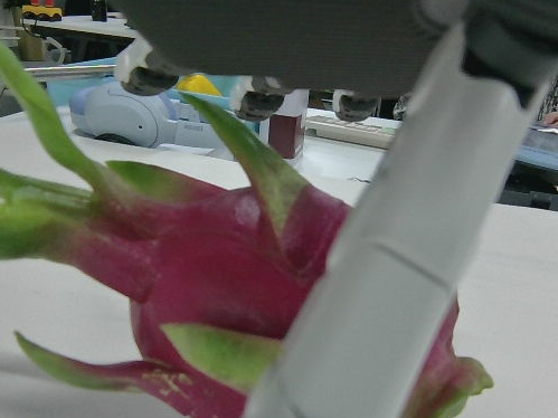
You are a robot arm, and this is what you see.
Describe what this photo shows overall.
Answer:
A pink fruit with green, leaf-like scales sits in front of the camera, partly hidden by parts of a gripper. Behind it are assorted items, including a keyboard and a pale blue and white device, with more tables further back.
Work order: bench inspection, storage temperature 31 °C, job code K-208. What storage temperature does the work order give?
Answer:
The work order gives a storage temperature of 31 °C.
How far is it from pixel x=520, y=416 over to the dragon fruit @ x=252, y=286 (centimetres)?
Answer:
15.5
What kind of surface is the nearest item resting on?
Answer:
It is resting on a white tabletop.
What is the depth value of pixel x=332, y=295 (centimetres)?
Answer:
6.8
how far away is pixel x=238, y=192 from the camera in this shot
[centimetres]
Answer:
13.2
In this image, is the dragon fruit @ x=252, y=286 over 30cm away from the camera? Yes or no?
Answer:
No.
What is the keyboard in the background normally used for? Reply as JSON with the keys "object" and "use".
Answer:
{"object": "keyboard", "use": "typing text and commands into a computer"}
